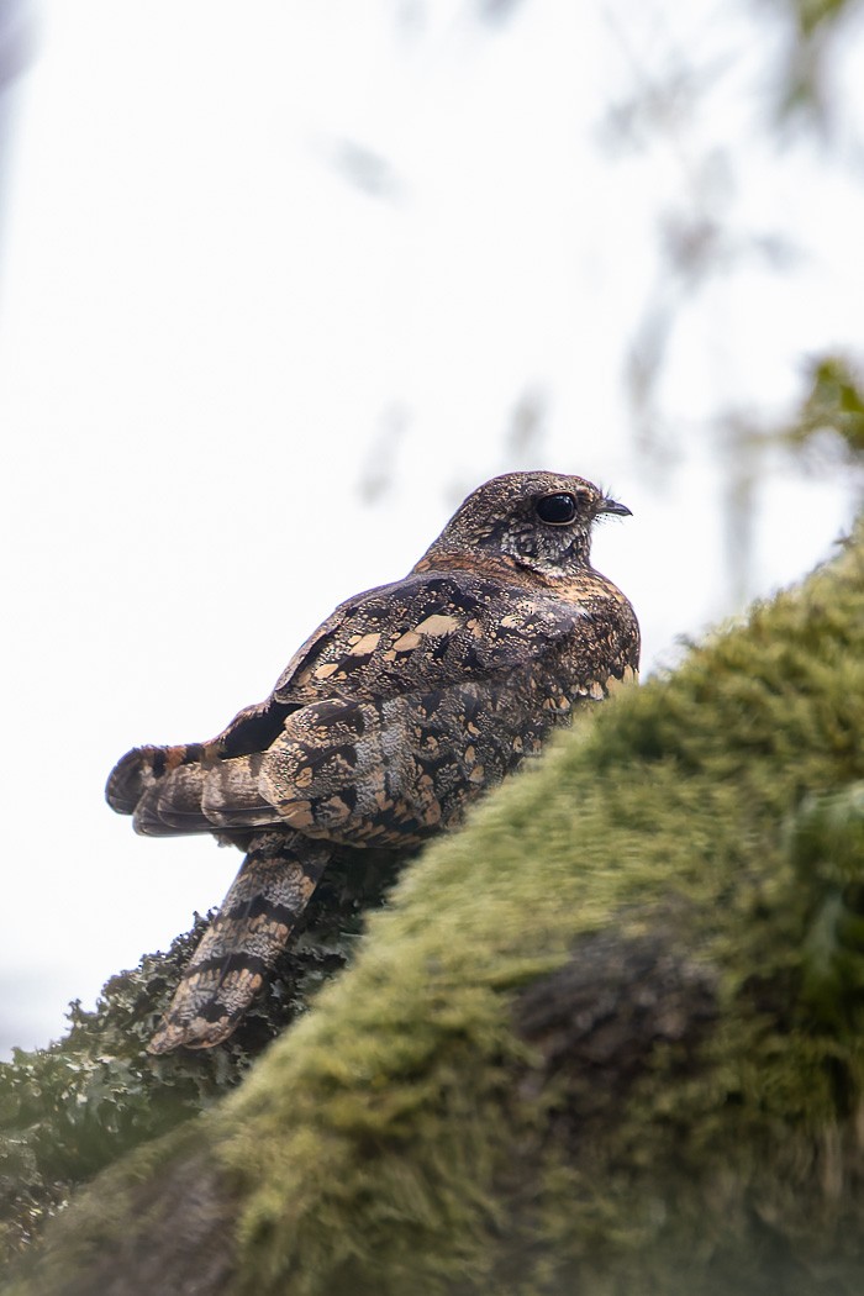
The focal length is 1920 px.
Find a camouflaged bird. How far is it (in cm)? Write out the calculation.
Pixel: (386, 725)
Endpoints: (149, 1047), (616, 502)
Span in the image = √((616 - 149)² + (1047 - 502)²) = 718 px
Actual span ≈ 21.0 cm
Depth = focal length × actual span / span in the image = 1920 × 21.0 / 718 = 56.2 cm
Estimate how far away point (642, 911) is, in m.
0.346
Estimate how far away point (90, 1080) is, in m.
0.476
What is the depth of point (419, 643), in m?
0.577
